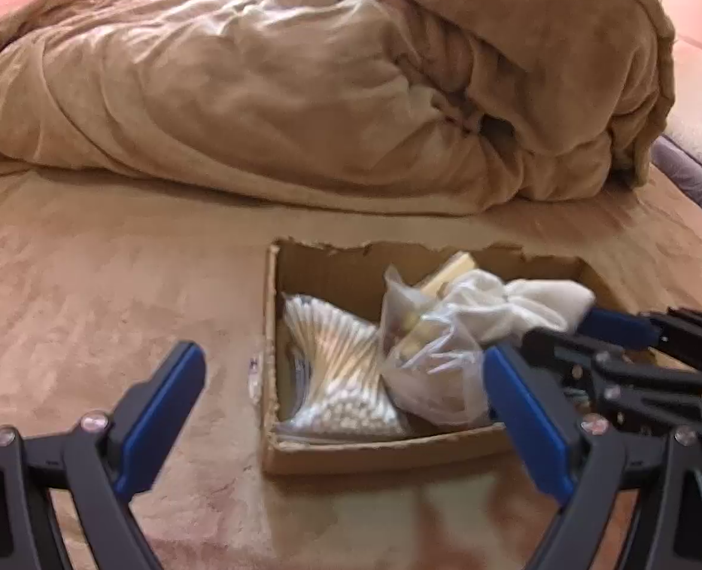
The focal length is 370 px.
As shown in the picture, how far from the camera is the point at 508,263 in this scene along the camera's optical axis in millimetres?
248

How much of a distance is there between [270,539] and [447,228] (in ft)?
1.087

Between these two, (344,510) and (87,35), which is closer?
(344,510)

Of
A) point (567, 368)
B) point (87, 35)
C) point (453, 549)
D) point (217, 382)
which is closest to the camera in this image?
point (567, 368)

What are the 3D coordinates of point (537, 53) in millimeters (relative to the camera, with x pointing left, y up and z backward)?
(-178, 211, -260)

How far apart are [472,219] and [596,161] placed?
256 millimetres

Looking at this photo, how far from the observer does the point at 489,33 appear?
0.277 metres

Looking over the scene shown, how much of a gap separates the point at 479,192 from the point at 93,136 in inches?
17.74

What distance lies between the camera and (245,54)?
300 mm

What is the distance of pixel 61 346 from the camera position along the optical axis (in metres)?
0.201

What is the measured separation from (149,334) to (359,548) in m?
0.190

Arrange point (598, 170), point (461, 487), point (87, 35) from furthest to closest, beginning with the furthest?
point (598, 170), point (87, 35), point (461, 487)

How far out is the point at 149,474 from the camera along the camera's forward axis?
7.3 cm

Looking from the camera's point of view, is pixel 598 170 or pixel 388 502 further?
pixel 598 170

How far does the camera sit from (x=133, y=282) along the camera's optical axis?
256 millimetres

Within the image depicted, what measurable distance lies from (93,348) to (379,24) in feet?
1.216

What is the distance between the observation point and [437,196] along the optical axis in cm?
39.4

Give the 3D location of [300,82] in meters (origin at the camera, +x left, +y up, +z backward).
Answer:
(0.046, 0.183, -0.294)

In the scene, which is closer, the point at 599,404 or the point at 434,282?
the point at 599,404

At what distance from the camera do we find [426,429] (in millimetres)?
182

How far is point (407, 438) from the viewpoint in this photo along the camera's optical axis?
0.179 metres

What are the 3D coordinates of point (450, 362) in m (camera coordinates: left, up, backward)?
(-0.044, -0.034, -0.155)

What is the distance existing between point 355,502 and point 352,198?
0.926ft
